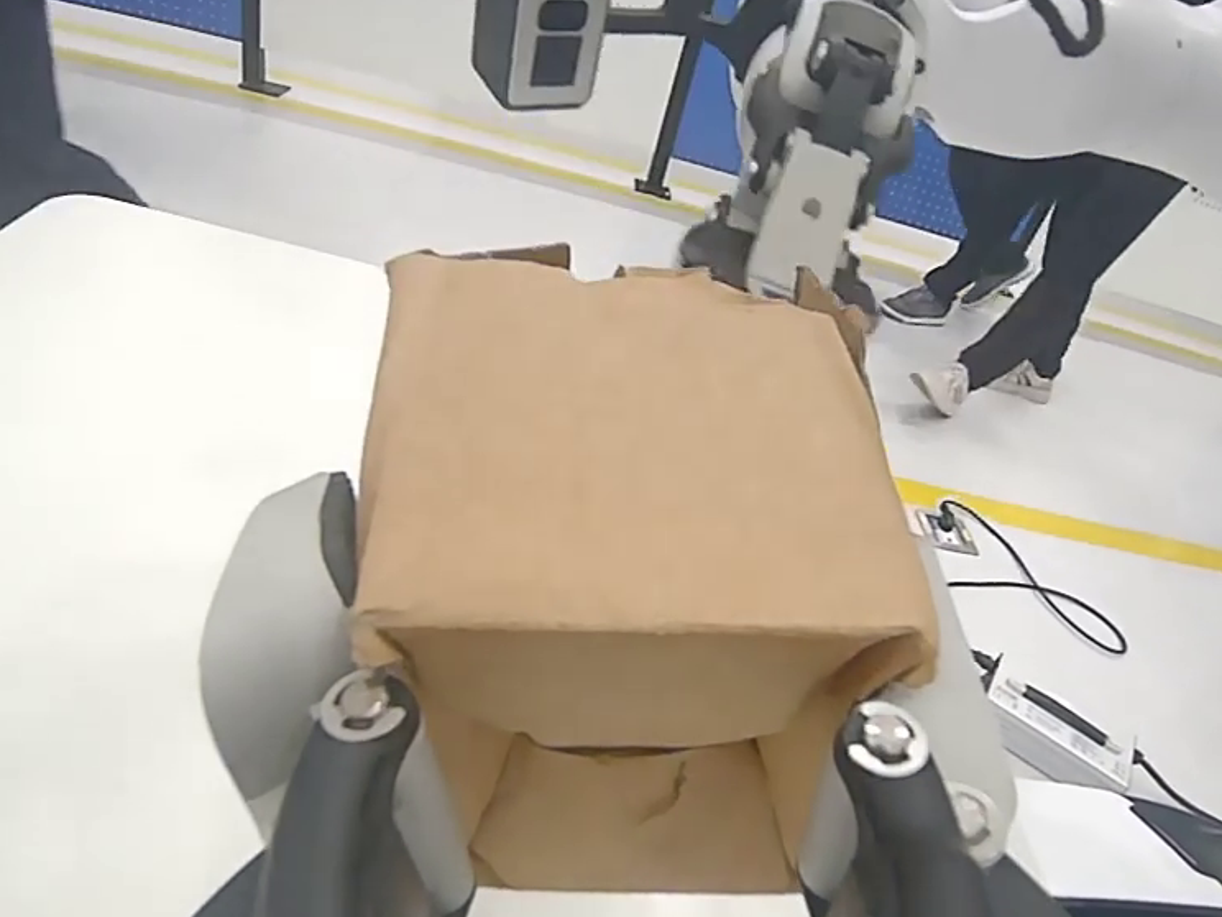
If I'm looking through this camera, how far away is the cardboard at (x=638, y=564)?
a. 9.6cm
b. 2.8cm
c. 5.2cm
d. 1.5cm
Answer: a
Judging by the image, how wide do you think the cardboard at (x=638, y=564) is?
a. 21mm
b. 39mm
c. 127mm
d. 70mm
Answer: d
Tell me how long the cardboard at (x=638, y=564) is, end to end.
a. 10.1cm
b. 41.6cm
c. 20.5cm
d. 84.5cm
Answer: a
